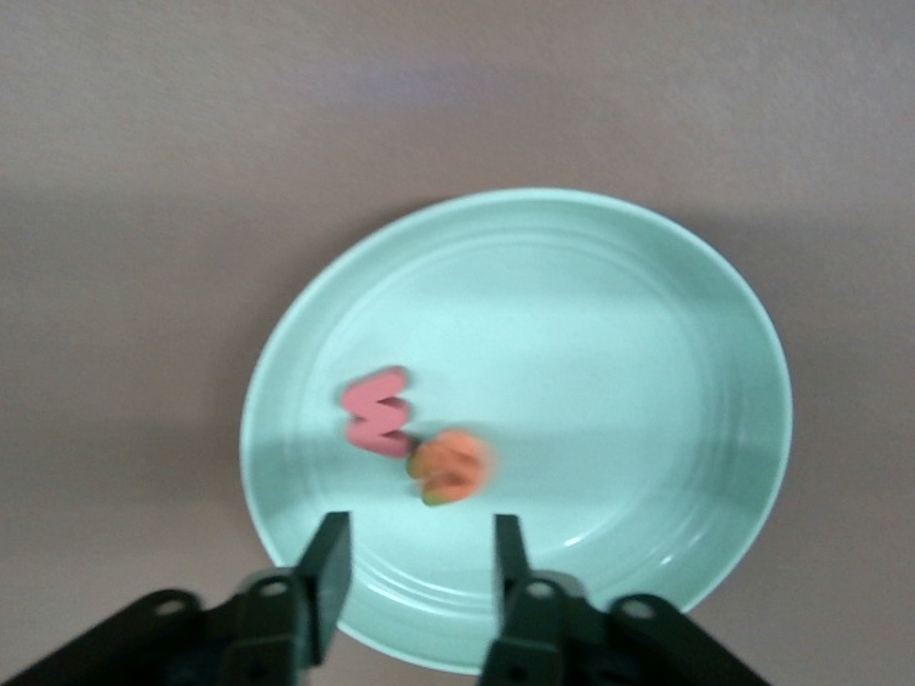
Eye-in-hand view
The lateral and vertical move bringing the gripper in line with the green plate seen at (614,359) is 0.070 meters right and 0.048 meters up.
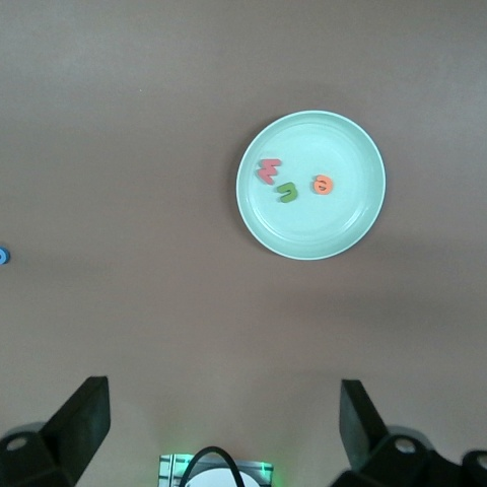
The lateral and vertical move bringing the gripper in line with the green plate seen at (353,224) is 0.153 meters right and 0.043 meters up.
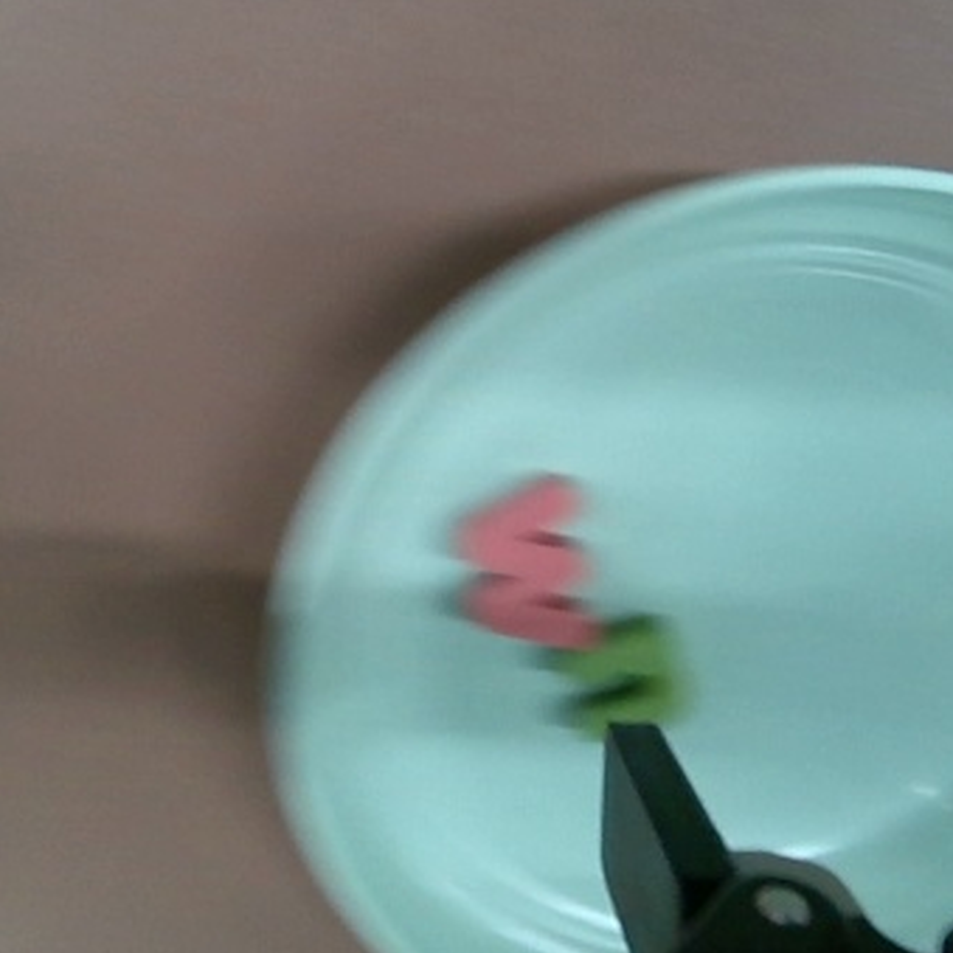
The lateral and vertical move bringing the gripper in line with the green plate seen at (920,513) is 0.125 meters right and 0.019 meters up.
